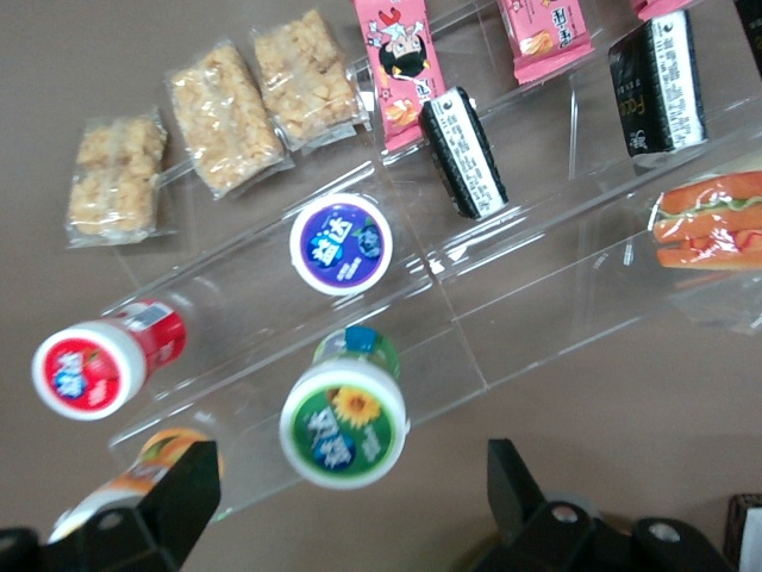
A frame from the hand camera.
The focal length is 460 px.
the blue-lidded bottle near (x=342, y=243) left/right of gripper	left
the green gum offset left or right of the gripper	0.9 cm to the left
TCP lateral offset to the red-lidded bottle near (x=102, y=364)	15.1 cm to the left
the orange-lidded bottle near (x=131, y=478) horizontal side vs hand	left
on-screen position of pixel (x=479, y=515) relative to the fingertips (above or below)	below
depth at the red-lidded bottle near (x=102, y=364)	25.8 cm
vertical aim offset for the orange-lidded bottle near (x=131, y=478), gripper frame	5.3 cm down
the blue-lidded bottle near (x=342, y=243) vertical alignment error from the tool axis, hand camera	6.4 cm up
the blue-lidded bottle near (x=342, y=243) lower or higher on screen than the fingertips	higher
